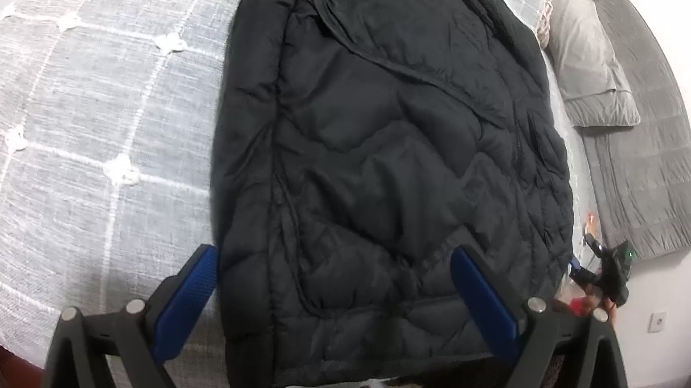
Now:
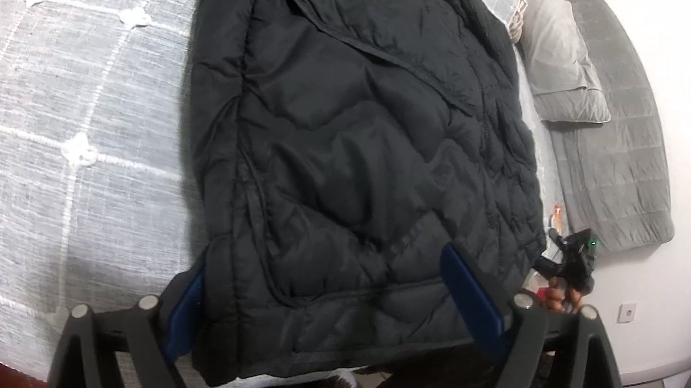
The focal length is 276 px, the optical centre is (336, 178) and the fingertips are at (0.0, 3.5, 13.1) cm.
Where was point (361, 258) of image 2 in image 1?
[392, 273]
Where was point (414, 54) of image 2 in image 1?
[444, 70]
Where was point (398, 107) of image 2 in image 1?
[429, 125]
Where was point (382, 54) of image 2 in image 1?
[411, 72]
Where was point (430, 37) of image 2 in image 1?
[458, 51]
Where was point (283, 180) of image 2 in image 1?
[314, 203]
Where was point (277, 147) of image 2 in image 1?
[310, 173]
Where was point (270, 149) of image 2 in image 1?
[303, 174]
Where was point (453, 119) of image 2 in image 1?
[484, 132]
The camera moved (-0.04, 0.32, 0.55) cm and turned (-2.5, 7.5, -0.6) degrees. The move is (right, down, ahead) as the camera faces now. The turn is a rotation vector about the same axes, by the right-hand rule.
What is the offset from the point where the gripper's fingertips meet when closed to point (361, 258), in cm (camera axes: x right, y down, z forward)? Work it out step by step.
Same point in image 1: (392, 273)
Lens distortion: small
Without the rotation = (392, 273) rotated by (2.5, -7.5, 0.6) degrees = (354, 259)
Parallax in x = 354 - 361 = -7 px, too small to triangulate
Estimated depth ≈ 12.9 cm
Right of the camera = (x - centre x) · depth / focal length = (361 - 336) · 12.9 / 276 = 1.2 cm
Down from the camera = (y - centre y) · depth / focal length = (258 - 178) · 12.9 / 276 = 3.7 cm
From the fingertips = (right, down, depth) - fingertips = (1.2, 3.7, 12.9) - (0.0, 3.5, 13.1) = (1.2, 0.2, -0.2) cm
If I closed now, would that point be between the fingertips? yes
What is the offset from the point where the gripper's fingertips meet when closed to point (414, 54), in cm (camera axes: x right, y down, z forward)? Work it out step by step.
Same point in image 1: (444, 70)
Lens distortion: too large to triangulate
Estimated depth ≈ 17.4 cm
Right of the camera ≈ 5.5 cm
Down from the camera ≈ -8.7 cm
From the fingertips = (right, down, depth) - fingertips = (5.5, -8.7, 17.4) - (0.0, 3.5, 13.1) = (5.5, -12.2, 4.3) cm
If I closed now, would that point be between the fingertips? no
